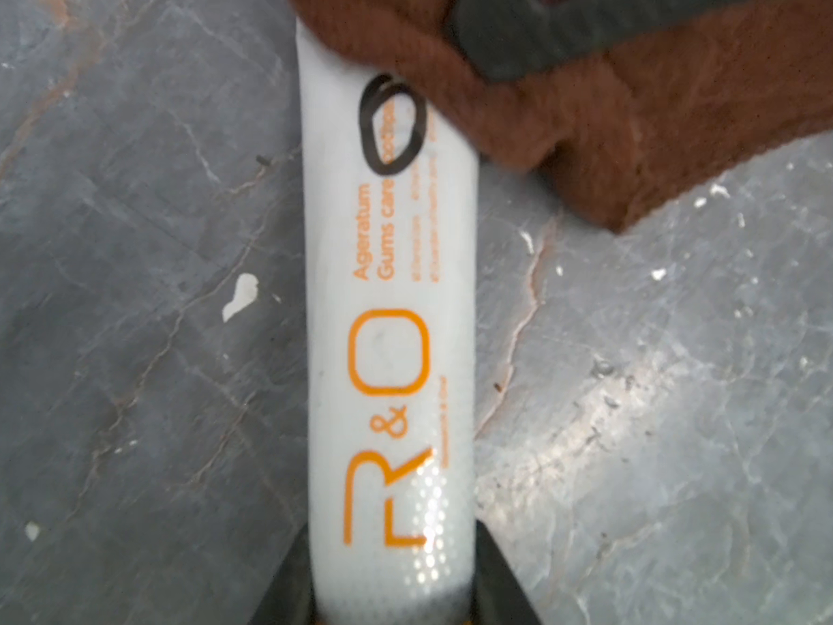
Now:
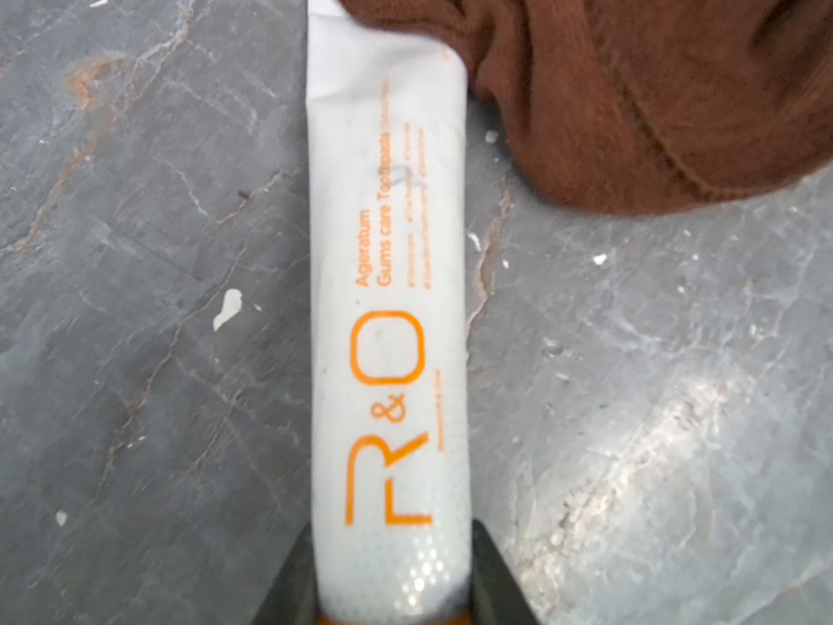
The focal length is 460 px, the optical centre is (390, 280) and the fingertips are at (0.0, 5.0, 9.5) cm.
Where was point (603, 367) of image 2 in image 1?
[653, 391]
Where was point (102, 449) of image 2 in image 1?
[84, 454]
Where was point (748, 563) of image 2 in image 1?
[775, 599]
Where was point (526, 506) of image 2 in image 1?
[563, 536]
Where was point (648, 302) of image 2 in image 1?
[704, 325]
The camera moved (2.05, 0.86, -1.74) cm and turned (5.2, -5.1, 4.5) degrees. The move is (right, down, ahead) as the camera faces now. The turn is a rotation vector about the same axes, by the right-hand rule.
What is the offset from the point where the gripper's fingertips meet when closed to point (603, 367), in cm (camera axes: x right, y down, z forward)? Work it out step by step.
Match in image 1: (653, 391)
Lens distortion: small
Corrected for the turn = (653, 391) rotated by (-5.2, 5.1, -4.5) degrees = (729, 420)
Parallax in x = 729 − 603 = 126 px
Pixels from centre = 729 − 390 = 339 px
Depth = (focal length × move right − pixels from centre × move ahead) ÷ parallax = (460 × 2.05 − 339 × (-1.74)) ÷ 126 = (943 − (-589.86)) ÷ 126 = 1532.86 ÷ 126 = 12.2 cm
Right of the camera ≈ 5.6 cm
Down from the camera ≈ 2.1 cm
From the fingertips = (right, down, depth) − fingertips = (5.6, 2.1, 12.2) − (0.0, 5.0, 9.5) = (5.6, -2.9, 2.7) cm
Between the fingers? no
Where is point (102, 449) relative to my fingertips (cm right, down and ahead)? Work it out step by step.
Match in image 1: (84, 454)
Lens distortion: small
Corrected for the turn = (84, 454) rotated by (-5.2, 5.1, -4.5) degrees = (145, 515)
Parallax in y = 515 − 449 = 66 px
Pixels from centre = 515 − 280 = 235 px
Depth = (focal length × move down − pixels from centre × move ahead) ÷ parallax = (460 × 0.86 − 235 × (-1.74)) ÷ 66 = (395.6 − (-408.9)) ÷ 66 = 804.5 ÷ 66 = 12.2 cm
Right of the camera ≈ -7.7 cm
Down from the camera ≈ 4.2 cm
From the fingertips = (right, down, depth) − fingertips = (-7.7, 4.2, 12.2) − (0.0, 5.0, 9.5) = (-7.7, -0.8, 2.7) cm
Between the fingers? no
